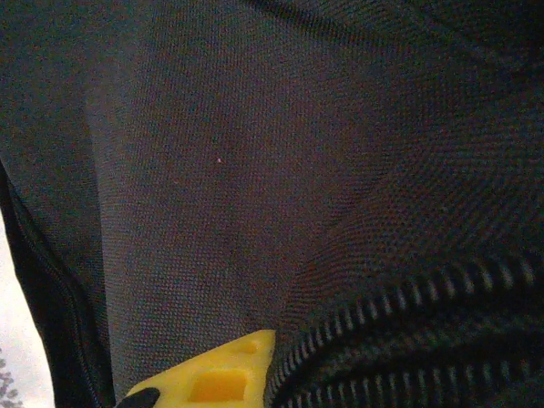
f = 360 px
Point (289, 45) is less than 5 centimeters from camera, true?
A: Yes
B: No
B
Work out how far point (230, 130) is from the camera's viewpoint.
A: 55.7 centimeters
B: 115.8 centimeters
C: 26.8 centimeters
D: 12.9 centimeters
D
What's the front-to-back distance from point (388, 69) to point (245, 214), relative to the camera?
2.5 centimeters
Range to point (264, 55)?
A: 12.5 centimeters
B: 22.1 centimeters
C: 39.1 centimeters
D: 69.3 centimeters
A
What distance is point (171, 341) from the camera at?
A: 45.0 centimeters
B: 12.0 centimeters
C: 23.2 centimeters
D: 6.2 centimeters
B
